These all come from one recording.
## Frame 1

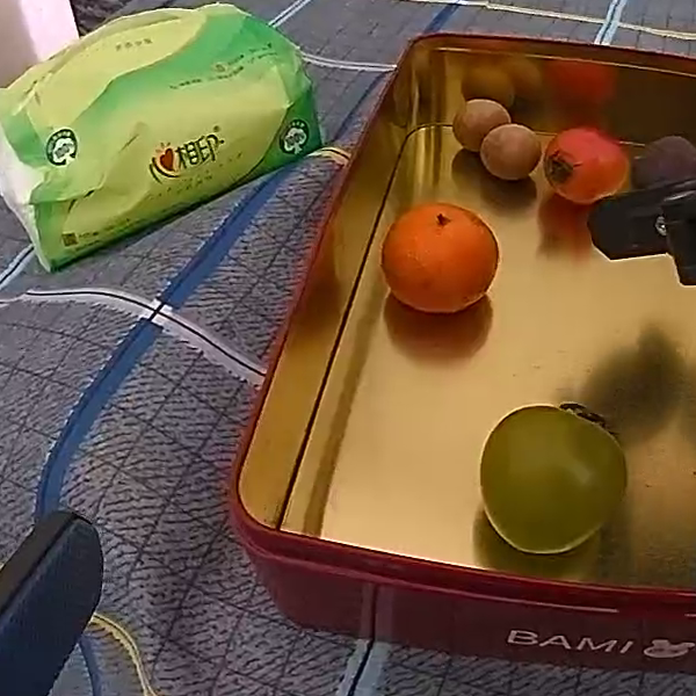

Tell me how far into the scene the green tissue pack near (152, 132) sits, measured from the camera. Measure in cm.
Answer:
26.0 centimetres from the camera.
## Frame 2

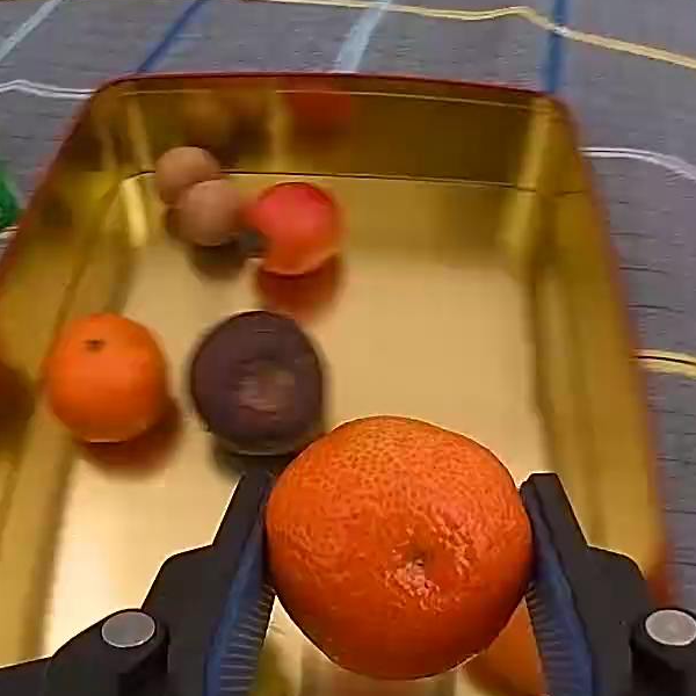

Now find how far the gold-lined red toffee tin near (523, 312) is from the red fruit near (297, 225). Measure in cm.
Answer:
Approximately 8.3 centimetres.
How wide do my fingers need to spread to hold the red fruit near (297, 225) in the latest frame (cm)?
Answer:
It's about 2.9 centimetres across.
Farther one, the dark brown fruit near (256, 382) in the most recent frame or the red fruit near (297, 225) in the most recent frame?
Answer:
The red fruit is further.
